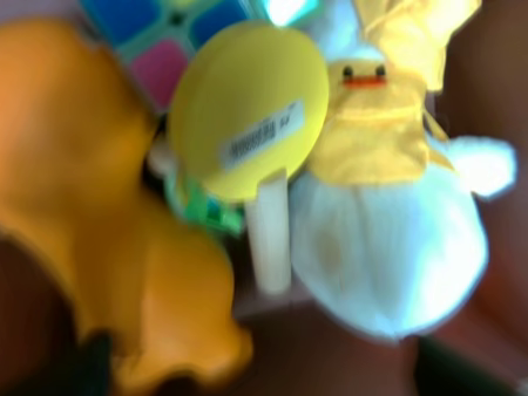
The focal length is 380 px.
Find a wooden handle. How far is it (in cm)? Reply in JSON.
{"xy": [266, 210], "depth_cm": 11.8}
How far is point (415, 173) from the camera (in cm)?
11.8
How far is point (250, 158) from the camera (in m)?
0.103
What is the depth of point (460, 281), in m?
0.121
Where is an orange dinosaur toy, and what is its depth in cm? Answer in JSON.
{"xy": [36, 127], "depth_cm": 10.2}
